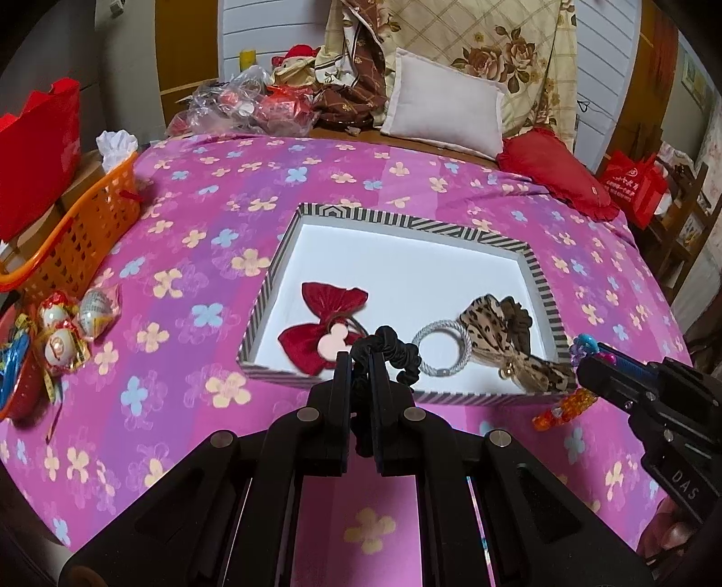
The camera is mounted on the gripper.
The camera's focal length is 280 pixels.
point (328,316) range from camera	26 cm
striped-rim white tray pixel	(406,221)
